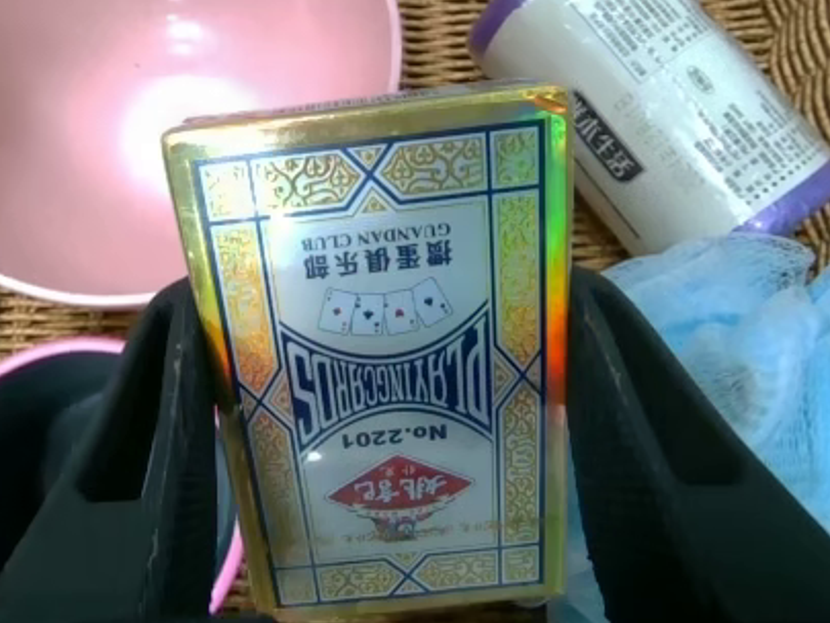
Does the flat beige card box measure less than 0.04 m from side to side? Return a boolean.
false

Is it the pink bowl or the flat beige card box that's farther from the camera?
the pink bowl

